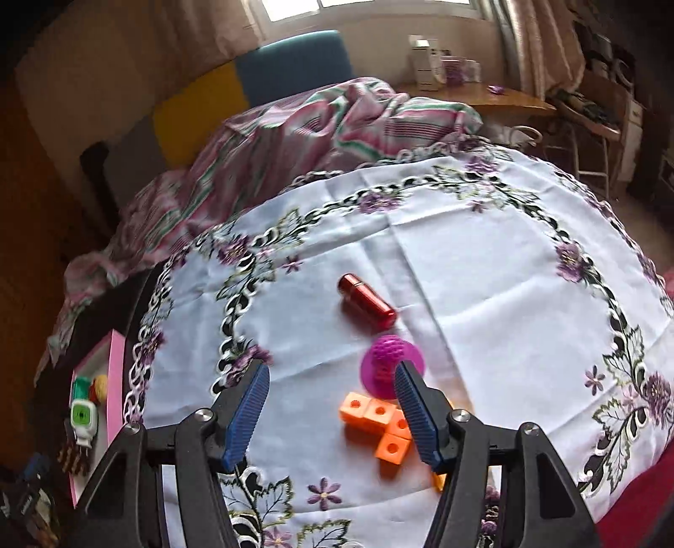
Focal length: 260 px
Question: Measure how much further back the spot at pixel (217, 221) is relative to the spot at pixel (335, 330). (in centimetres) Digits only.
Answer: 33.4

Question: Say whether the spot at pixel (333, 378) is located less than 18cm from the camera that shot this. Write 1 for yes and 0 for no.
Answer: 0

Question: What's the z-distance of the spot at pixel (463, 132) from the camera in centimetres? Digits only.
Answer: 37.8

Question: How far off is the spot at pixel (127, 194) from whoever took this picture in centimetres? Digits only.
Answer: 79.5

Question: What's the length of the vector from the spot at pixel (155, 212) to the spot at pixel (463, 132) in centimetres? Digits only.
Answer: 79.2

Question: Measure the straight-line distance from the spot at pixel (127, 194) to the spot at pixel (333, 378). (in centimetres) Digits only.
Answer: 116.2

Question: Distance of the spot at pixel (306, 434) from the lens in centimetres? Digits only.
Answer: 19.9

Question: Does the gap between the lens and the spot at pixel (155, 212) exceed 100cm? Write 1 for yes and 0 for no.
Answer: 0

